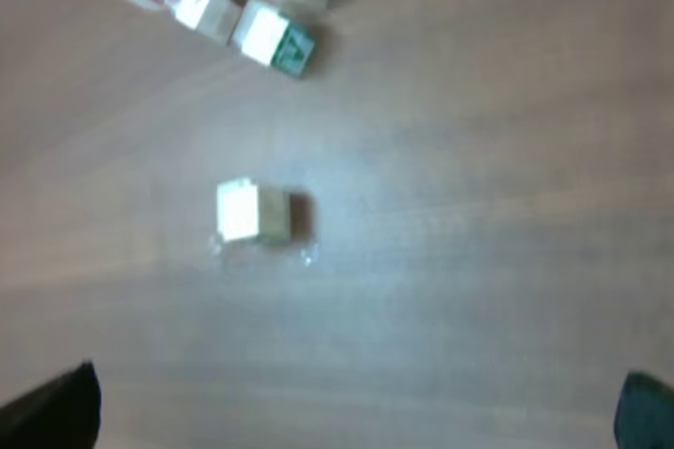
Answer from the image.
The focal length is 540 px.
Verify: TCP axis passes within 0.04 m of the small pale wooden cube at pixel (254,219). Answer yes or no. no
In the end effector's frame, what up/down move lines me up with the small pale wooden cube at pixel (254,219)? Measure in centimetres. down by 6.9
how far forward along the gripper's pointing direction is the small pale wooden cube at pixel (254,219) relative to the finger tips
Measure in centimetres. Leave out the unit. 20.6
